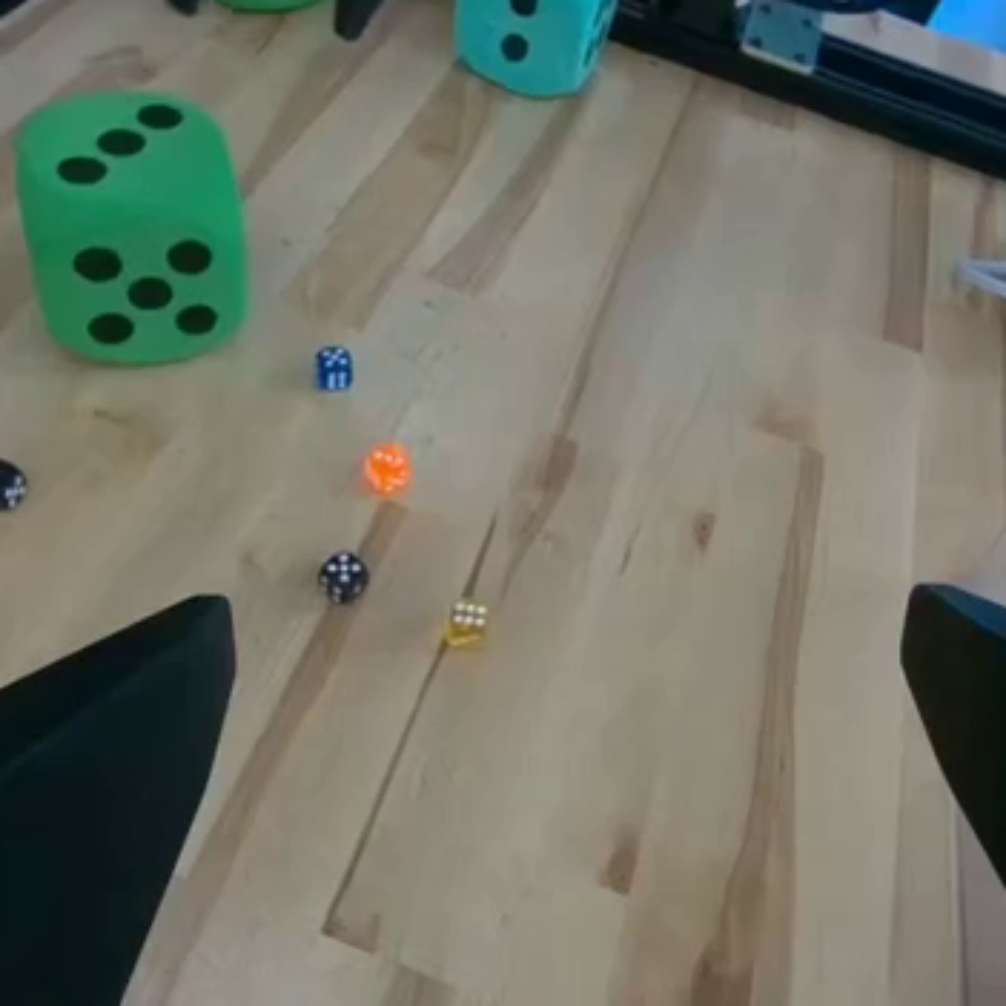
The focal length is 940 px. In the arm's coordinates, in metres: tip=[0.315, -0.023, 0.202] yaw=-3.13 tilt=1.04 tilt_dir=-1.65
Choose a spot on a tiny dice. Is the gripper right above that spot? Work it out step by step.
Tiny dice: at (342, 574)
Spot straight below the gripper: (426, 994)
Gap right in the picture ≈ -0.038 m
Gap up in the picture ≈ 0.130 m
Picture right, in the arm's axes = (cos(yaw), sin(yaw)) = (cos(-3.13), sin(-3.13)) = (-1.000, -0.012)
Picture up, in the arm's axes = (-sin(yaw), cos(yaw)) = (0.012, -1.000)
Move = gap right × picture right + gap up × picture up = -0.038 × (-1.000, -0.012) + 0.130 × (0.012, -1.000) = (0.040, -0.130) m
New position = tip + move = (0.315, -0.023) + (0.040, -0.130) = (0.355, -0.153) m
Distance to move = √(0.040² + (-0.130)²) = 0.136 m
Lined up (within 0.02 m)? 0.136 ≥ 0.02, so no
